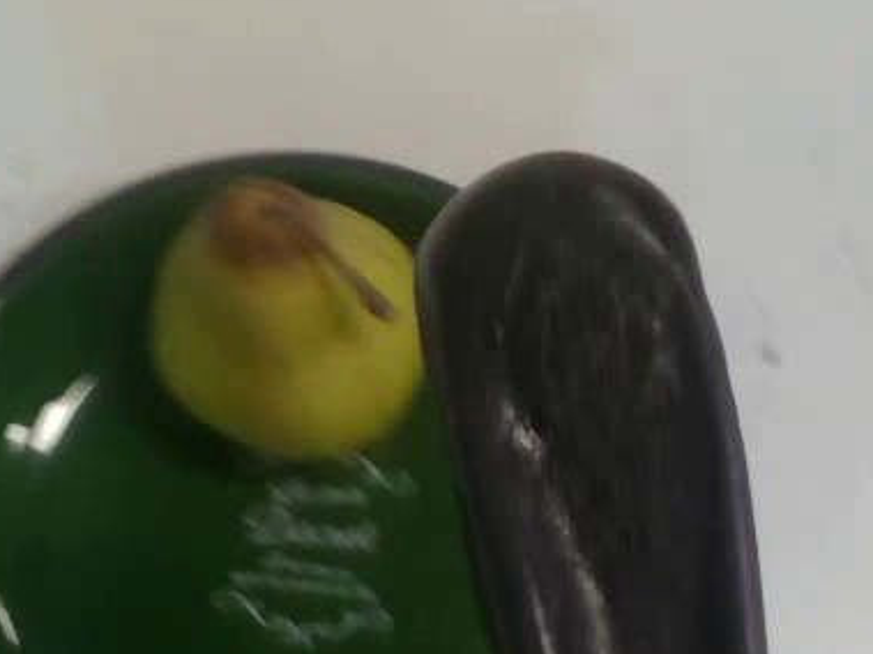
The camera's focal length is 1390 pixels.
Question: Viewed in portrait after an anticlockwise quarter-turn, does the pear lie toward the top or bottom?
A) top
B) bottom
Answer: B) bottom

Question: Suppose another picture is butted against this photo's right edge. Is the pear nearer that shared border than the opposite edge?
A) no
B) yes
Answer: A) no

